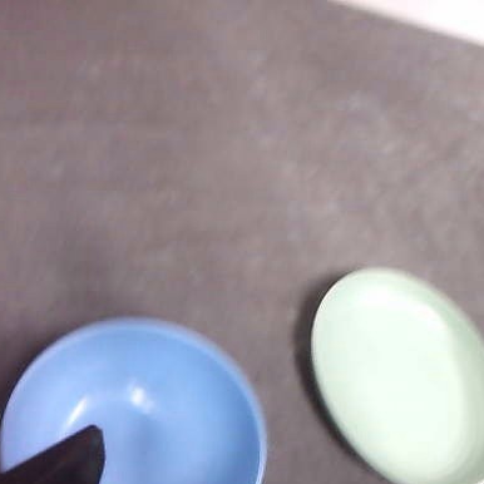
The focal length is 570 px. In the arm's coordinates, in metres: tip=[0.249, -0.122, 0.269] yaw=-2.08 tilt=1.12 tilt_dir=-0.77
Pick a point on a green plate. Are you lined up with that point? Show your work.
Green plate: pixel (409, 379)
Spot straight below the gripper: below the picture
Error right in the picture ≈ 0.214 m
Error up in the picture ≈ 0.207 m
Picture right, in the arm's axes = (cos(yaw), sin(yaw)) = (cos(-2.08), sin(-2.08)) = (-0.487, -0.873)
Picture up, in the arm's axes = (-sin(yaw), cos(yaw)) = (0.873, -0.487)
Move = error right × picture right + error up × picture up = 0.214 × (-0.487, -0.873) + 0.207 × (0.873, -0.487) = (0.076, -0.288) m
Target = tip + move = (0.249, -0.122) + (0.076, -0.288) = (0.325, -0.410) m
Distance to move = √(0.076² + (-0.288)²) = 0.298 m
Lined up (within 0.02 m)? 0.298 ≥ 0.02, so no
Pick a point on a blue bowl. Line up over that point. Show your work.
Blue bowl: pixel (174, 408)
Spot straight below the gripper: below the picture
Error right in the picture ≈ 0.017 m
Error up in the picture ≈ 0.125 m
Picture right, in the arm's axes = (cos(yaw), sin(yaw)) = (cos(-2.08), sin(-2.08)) = (-0.487, -0.873)
Picture up, in the arm's axes = (-sin(yaw), cos(yaw)) = (0.873, -0.487)
Move = error right × picture right + error up × picture up = 0.017 × (-0.487, -0.873) + 0.125 × (0.873, -0.487) = (0.101, -0.076) m
Target = tip + move = (0.249, -0.122) + (0.101, -0.076) = (0.350, -0.198) m
Distance to move = √(0.101² + (-0.076)²) = 0.126 m
Already lined up (within 0.02 m)? 0.126 ≥ 0.02, so no
